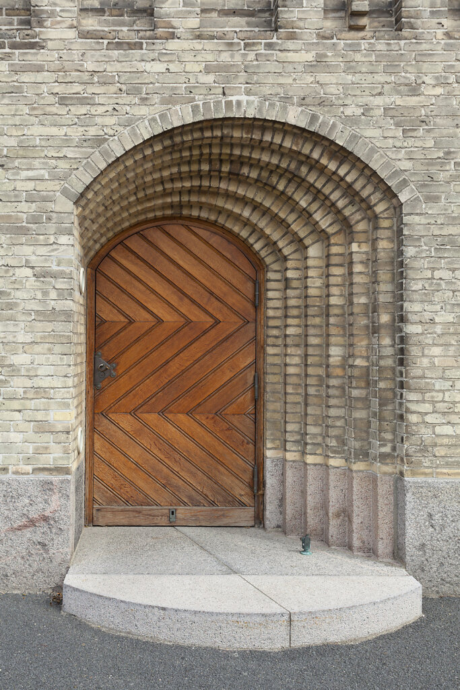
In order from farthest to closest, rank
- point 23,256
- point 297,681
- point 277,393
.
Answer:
point 277,393 > point 23,256 > point 297,681

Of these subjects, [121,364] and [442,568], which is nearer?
[442,568]

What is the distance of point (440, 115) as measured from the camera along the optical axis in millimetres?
3871

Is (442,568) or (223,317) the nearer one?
(442,568)

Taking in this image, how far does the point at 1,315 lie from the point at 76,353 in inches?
24.0

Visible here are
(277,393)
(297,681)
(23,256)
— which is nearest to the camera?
(297,681)

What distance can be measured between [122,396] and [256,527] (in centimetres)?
169

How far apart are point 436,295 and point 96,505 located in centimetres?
336

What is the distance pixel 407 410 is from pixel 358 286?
104 cm

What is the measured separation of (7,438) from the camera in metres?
3.77

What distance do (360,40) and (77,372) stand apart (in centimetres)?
335

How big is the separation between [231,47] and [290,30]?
46 cm

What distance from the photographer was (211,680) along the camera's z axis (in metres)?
2.90

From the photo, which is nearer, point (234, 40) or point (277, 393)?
point (234, 40)

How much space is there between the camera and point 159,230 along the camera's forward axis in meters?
4.63

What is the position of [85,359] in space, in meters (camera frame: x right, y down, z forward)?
(-1.27, 0.13, 4.49)

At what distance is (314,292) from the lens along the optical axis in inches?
170

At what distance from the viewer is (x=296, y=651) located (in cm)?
319

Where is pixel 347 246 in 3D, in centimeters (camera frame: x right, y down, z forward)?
(97, -81, 425)

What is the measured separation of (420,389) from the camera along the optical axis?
12.7ft

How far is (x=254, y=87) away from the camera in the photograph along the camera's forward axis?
382 cm

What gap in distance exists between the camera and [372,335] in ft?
13.4

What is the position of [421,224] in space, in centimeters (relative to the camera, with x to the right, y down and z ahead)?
(145, -91, 386)
